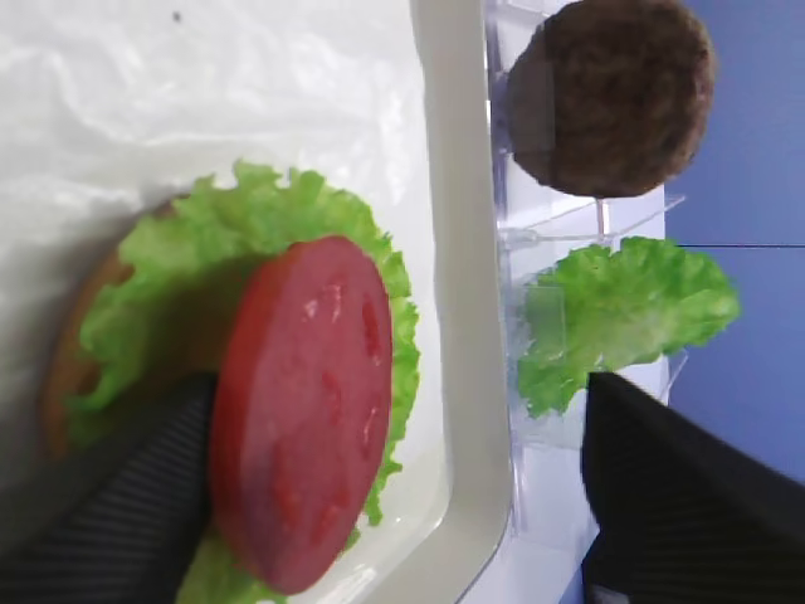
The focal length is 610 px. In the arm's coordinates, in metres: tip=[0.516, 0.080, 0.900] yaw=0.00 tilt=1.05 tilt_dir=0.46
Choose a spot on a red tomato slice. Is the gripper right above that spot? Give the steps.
Red tomato slice: pixel (302, 415)
Where the gripper would land: (325, 405)
Error right in the picture ≈ -0.009 m
Error up in the picture ≈ -0.001 m
Picture right, in the arm's axes = (cos(yaw), sin(yaw)) = (cos(0.00), sin(0.00)) = (1.000, 0.000)
Picture up, in the arm's axes = (-sin(yaw), cos(yaw)) = (0.000, 1.000)
Move = error right × picture right + error up × picture up = -0.009 × (1.000, 0.000) + (-0.001) × (0.000, 1.000) = (-0.009, -0.001) m
Goal = tip + move = (0.516, 0.080) + (-0.009, -0.001) = (0.507, 0.079) m
Length of the move = √((-0.009)² + (-0.001)²) = 0.009 m
Lined up (within 0.02 m)? 0.009 < 0.02, so yes
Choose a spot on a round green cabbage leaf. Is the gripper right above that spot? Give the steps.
Round green cabbage leaf: pixel (164, 252)
Where the gripper would land: (325, 405)
Error right in the picture ≈ -0.022 m
Error up in the picture ≈ 0.033 m
Picture right, in the arm's axes = (cos(yaw), sin(yaw)) = (cos(0.00), sin(0.00)) = (1.000, 0.000)
Picture up, in the arm's axes = (-sin(yaw), cos(yaw)) = (0.000, 1.000)
Move = error right × picture right + error up × picture up = -0.022 × (1.000, 0.000) + 0.033 × (0.000, 1.000) = (-0.022, 0.033) m
Goal = tip + move = (0.516, 0.080) + (-0.022, 0.033) = (0.494, 0.113) m
Length of the move = √((-0.022)² + 0.033²) = 0.040 m
Lined up (within 0.02 m)? 0.040 ≥ 0.02, so no
